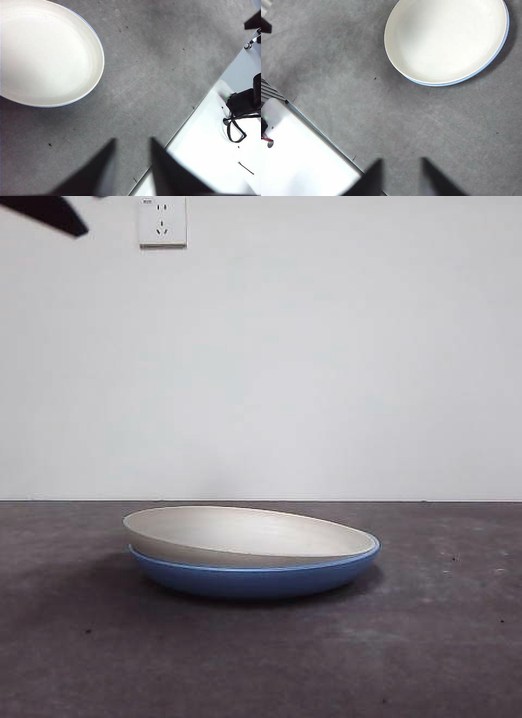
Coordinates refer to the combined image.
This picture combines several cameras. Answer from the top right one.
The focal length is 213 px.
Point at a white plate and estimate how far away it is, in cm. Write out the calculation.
Position in the image: (445, 38)
Endpoints: (384, 43), (504, 43)
Span in the image = 504 - 384 = 120 px
Physical span ≈ 20.4 cm
Depth = focal length · physical span / span in the image = 213 · 20.4 / 120 = 36.2 cm
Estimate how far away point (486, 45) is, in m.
0.340
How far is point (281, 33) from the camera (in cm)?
59.0
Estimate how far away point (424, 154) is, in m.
0.342
